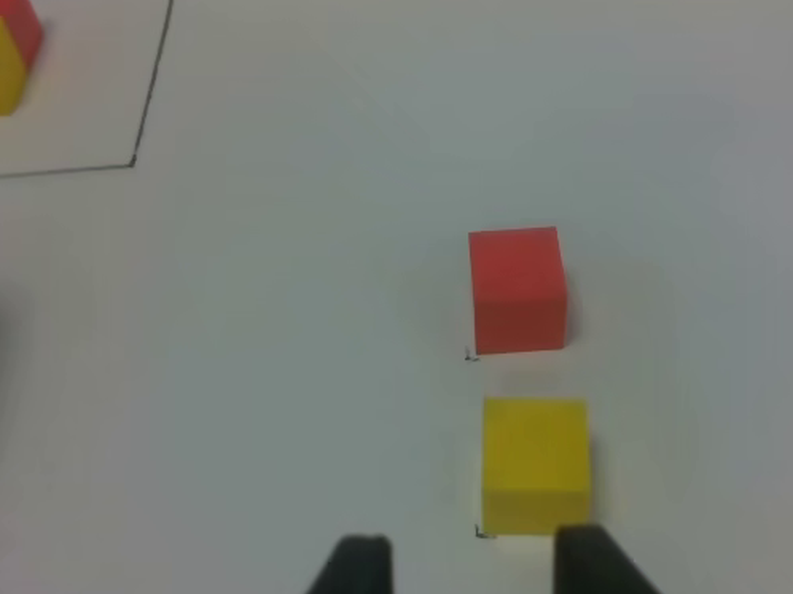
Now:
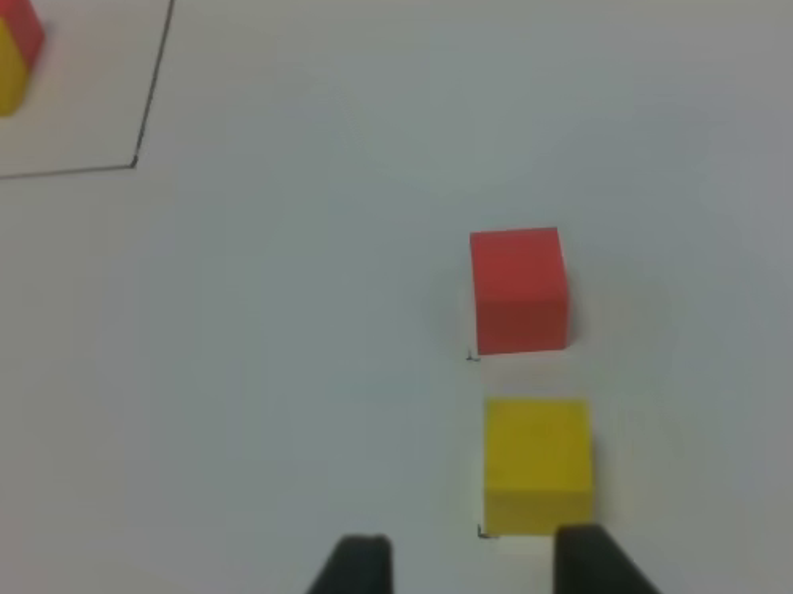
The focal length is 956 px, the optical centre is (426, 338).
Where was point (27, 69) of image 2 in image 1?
[26, 68]
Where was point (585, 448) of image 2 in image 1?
[583, 448]
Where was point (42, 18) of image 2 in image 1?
[41, 17]
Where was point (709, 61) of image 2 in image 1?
[708, 59]
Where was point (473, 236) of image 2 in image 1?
[472, 236]
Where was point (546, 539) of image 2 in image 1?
[546, 539]
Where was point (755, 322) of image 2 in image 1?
[753, 321]
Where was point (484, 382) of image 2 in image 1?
[483, 382]
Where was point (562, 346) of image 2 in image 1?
[561, 345]
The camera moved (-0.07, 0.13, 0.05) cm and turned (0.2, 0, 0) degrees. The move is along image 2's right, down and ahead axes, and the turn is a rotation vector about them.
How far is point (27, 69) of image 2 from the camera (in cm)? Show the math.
Match in image 1: (26, 68)
Lens distortion: small
Without the rotation = (26, 68) rotated by (-0.2, 0, 0) degrees = (26, 72)
Shift in y = 72 - 69 = 3 px, too small to triangulate
Estimated depth ≈ 58.3 cm
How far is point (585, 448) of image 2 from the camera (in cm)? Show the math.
Match in image 1: (583, 448)
Lens distortion: small
Without the rotation = (583, 448) rotated by (-0.2, 0, 0) degrees = (583, 451)
Shift in y = 451 - 448 = 3 px, too small to triangulate
Estimated depth ≈ 36.1 cm
